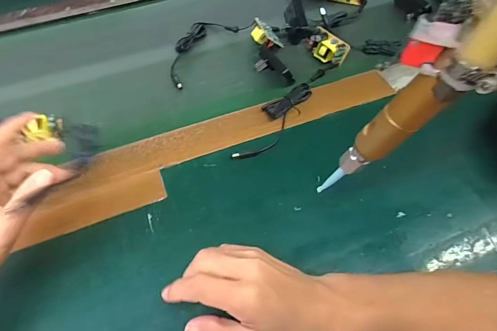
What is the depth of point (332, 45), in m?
0.512
